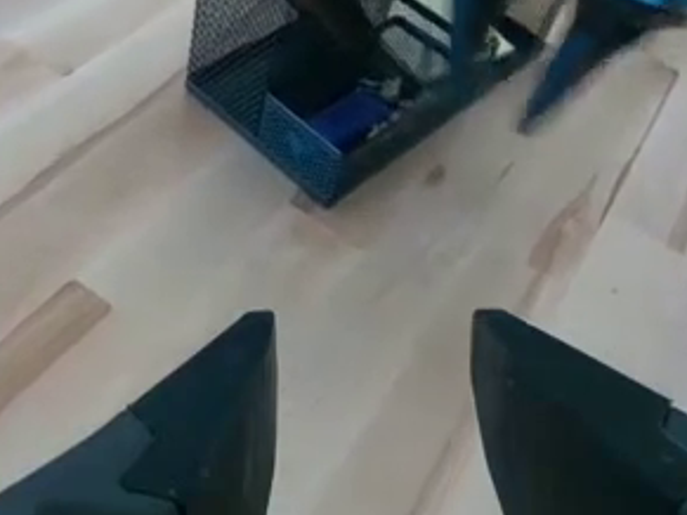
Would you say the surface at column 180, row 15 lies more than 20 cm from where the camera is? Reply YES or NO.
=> YES
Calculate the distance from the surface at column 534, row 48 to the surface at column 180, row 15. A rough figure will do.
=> 20 cm
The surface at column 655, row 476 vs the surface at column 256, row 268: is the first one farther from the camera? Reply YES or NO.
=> NO
